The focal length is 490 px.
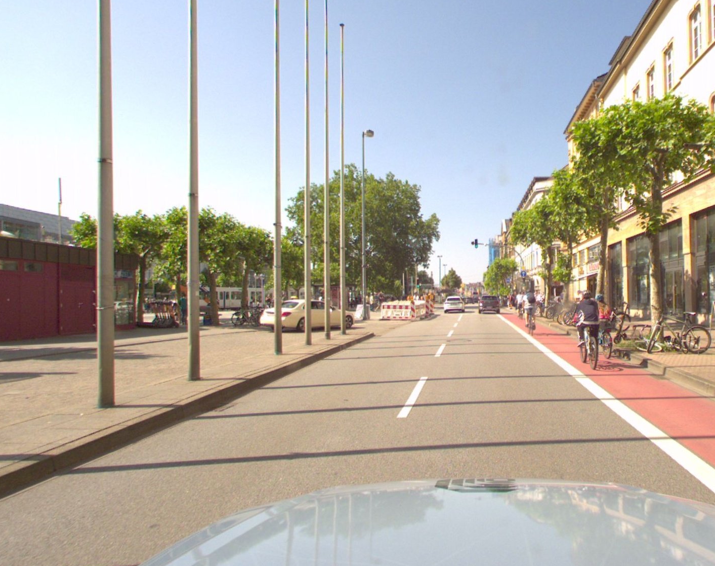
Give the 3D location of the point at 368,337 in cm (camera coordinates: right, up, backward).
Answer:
(55, -201, -1863)

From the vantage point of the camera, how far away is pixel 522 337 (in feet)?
53.6

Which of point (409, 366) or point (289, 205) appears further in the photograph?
point (289, 205)

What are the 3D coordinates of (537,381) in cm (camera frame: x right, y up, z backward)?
(310, -167, -795)

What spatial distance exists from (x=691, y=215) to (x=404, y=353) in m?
14.4

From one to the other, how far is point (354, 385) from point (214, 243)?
18636mm

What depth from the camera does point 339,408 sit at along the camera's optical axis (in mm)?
7060

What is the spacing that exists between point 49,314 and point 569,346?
18.1 meters

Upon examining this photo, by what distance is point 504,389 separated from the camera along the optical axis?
747cm

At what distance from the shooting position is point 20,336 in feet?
63.0

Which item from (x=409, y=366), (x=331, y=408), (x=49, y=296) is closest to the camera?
(x=331, y=408)

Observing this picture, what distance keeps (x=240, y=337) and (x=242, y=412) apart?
13.0 meters

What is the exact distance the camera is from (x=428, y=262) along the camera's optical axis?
60.8m

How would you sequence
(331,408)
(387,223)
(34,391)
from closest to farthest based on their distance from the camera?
(331,408) → (34,391) → (387,223)

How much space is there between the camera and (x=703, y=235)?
17781mm

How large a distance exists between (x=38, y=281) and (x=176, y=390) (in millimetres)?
14220

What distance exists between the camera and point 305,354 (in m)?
12.5

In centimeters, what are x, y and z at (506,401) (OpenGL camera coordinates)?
(211, -165, -663)

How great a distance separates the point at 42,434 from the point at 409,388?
4566 mm

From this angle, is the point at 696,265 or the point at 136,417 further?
the point at 696,265

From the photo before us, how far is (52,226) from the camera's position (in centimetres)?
8963

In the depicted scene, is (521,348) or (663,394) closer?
(663,394)

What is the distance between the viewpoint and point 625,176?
13.7 meters
